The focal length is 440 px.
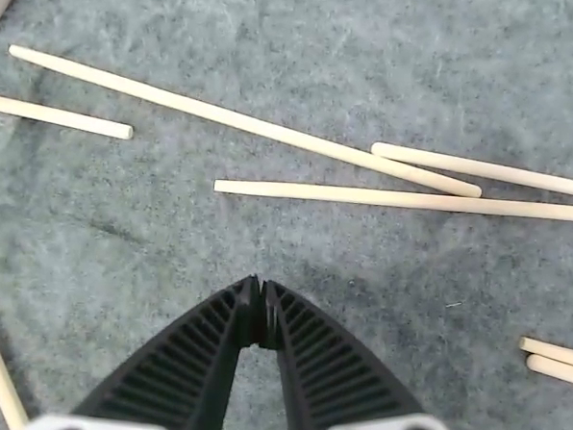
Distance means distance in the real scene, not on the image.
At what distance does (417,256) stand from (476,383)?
47mm

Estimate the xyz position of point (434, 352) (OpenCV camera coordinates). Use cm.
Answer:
(5.1, 4.8, 15.3)

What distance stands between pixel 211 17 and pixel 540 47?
0.466ft

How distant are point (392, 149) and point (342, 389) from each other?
10.8 centimetres

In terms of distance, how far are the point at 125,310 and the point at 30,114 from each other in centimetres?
8.8

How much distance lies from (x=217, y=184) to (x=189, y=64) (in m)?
0.06

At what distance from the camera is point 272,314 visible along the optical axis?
119 mm

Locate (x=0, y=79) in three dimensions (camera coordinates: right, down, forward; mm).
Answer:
(-118, -56, 179)

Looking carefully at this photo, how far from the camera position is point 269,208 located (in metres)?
0.17

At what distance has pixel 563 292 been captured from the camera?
6.29 inches

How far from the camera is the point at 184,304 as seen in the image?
0.509 ft

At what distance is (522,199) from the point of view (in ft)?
0.56

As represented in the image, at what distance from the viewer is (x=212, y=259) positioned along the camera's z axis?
0.525ft

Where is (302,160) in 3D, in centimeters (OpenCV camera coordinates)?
(0.6, -2.2, 17.2)

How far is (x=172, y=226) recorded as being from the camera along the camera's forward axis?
0.16m

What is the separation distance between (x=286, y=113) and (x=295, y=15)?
1.88 inches

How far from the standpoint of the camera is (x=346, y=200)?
16.6 centimetres

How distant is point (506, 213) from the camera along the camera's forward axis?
0.17m

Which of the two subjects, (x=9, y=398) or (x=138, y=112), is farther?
(x=138, y=112)

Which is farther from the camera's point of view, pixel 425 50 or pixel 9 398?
pixel 425 50
